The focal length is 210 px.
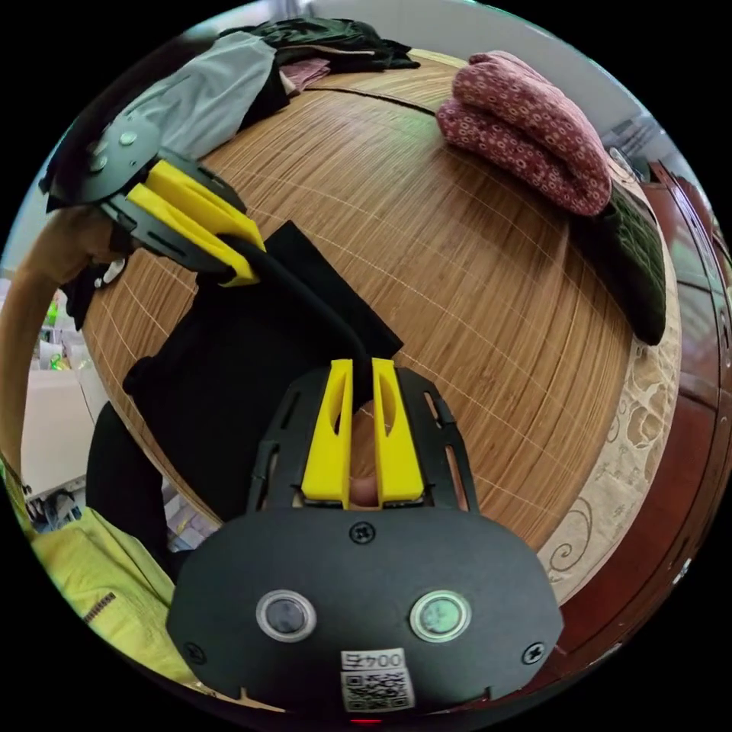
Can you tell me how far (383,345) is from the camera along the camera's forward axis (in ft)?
0.647

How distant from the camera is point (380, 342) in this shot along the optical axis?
0.646ft

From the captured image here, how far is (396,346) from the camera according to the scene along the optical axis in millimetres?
199
